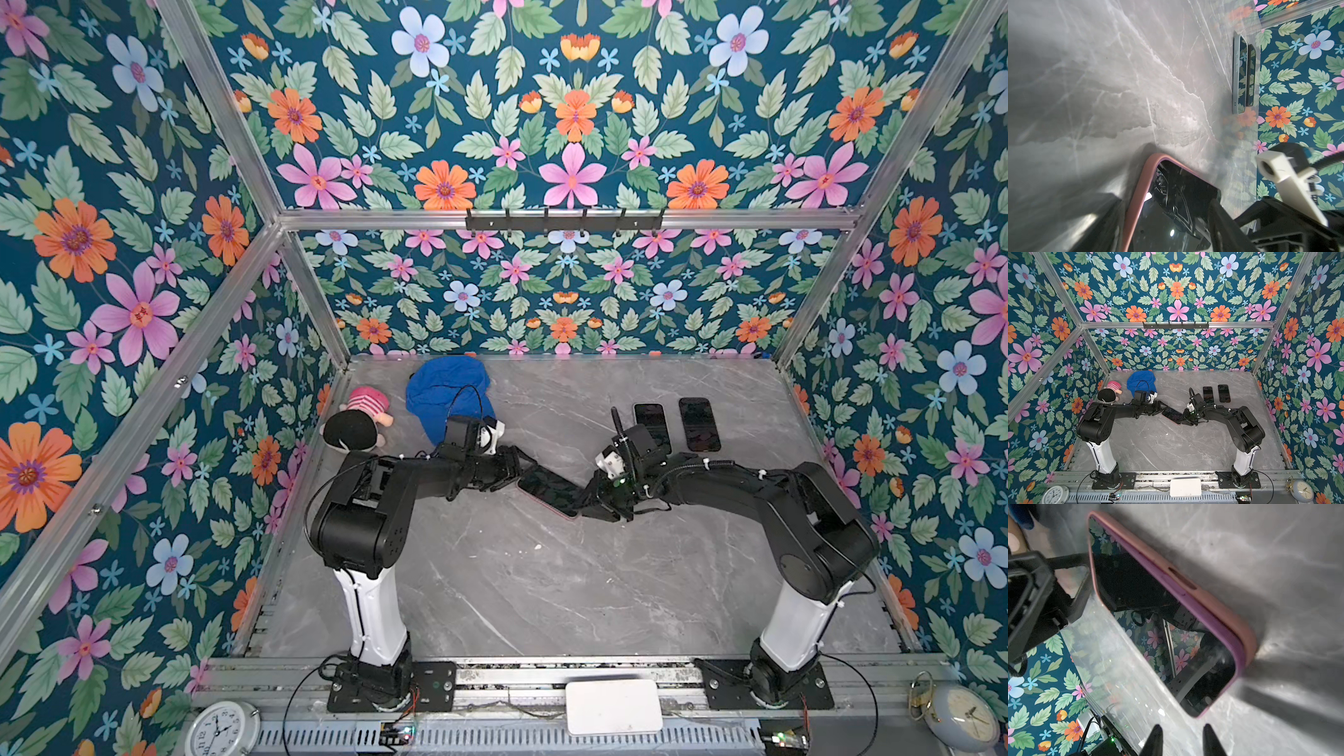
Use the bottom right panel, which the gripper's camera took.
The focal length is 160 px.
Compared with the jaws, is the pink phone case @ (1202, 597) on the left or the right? Right.
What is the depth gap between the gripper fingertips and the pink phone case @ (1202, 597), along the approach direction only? 19 millimetres.
